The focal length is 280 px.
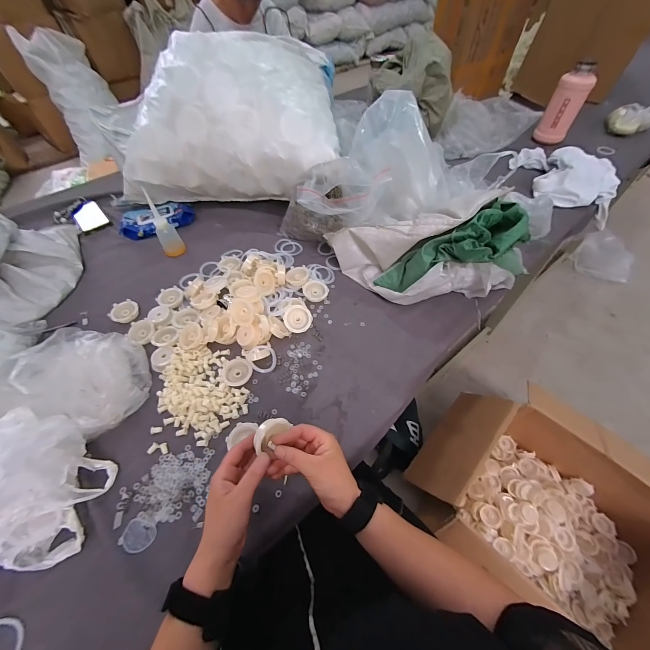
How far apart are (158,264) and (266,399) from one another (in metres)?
0.491

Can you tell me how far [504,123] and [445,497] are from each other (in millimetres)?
1188

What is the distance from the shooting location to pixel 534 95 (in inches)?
51.07

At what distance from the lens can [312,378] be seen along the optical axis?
517mm

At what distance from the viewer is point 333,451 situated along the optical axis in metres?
0.345

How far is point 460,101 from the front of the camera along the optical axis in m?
0.959

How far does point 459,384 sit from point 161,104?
1.365 m

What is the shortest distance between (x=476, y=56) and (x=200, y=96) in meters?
1.125

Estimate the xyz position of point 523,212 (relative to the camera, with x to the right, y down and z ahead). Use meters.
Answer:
(0.356, -0.201, 0.510)

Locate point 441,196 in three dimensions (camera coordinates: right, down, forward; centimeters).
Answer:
(27.5, -30.3, 67.0)

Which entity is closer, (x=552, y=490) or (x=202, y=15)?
(x=552, y=490)

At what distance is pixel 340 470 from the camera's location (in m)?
0.337

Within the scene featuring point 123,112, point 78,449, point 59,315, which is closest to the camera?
point 78,449

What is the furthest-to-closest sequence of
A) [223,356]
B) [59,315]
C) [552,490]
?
1. [552,490]
2. [59,315]
3. [223,356]

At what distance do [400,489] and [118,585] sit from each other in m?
0.692

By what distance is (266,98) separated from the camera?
2.088 ft

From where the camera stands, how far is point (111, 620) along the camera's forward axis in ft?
1.127

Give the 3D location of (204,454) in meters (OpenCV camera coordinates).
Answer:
(-0.189, 0.203, 0.444)

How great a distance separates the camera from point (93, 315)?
2.011ft

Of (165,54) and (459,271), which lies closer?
(459,271)

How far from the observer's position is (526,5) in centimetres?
110.3

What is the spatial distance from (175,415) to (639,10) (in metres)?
1.969
